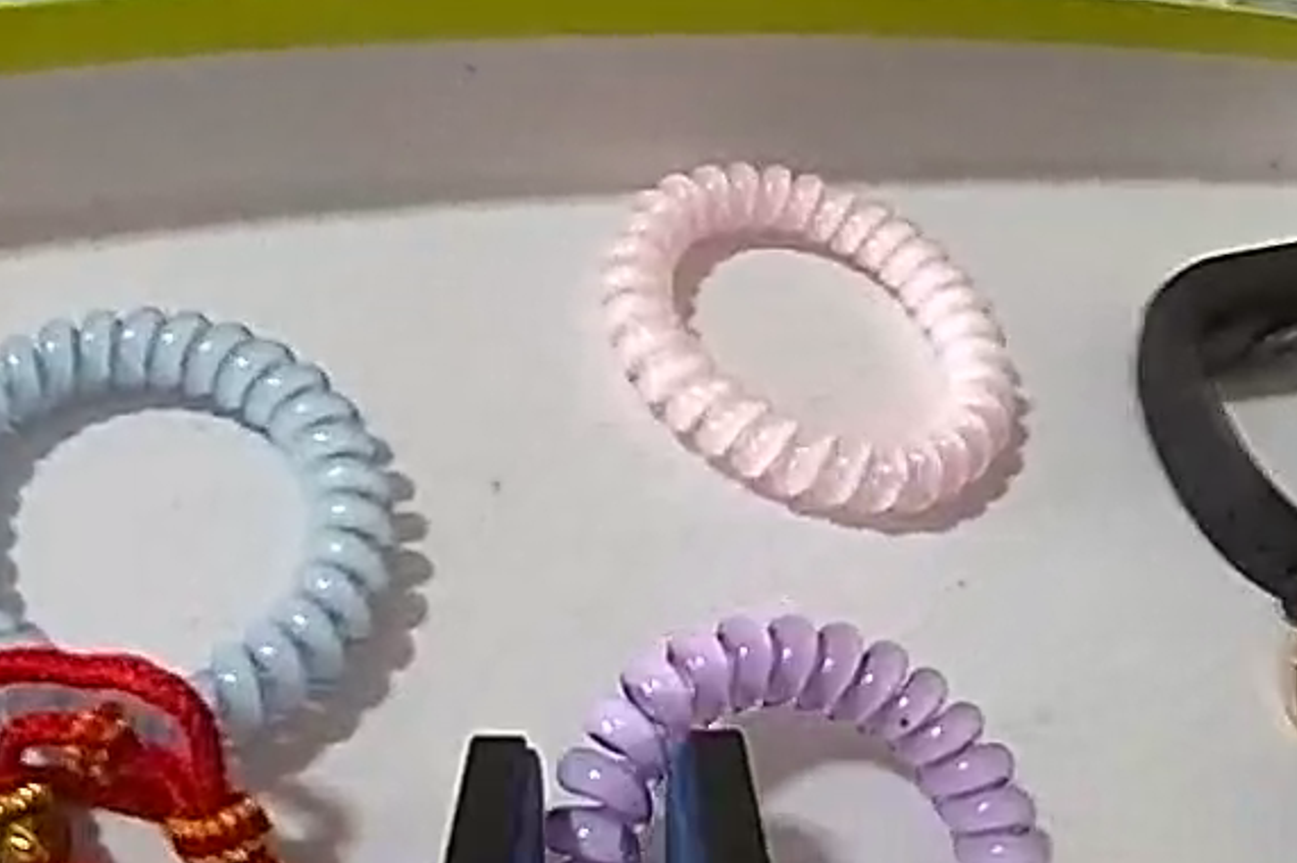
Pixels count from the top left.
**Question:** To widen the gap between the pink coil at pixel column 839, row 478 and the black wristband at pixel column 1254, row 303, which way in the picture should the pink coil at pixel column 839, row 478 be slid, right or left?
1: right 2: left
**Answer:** 2

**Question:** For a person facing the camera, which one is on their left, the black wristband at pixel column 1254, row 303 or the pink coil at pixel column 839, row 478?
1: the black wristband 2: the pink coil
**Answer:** 1

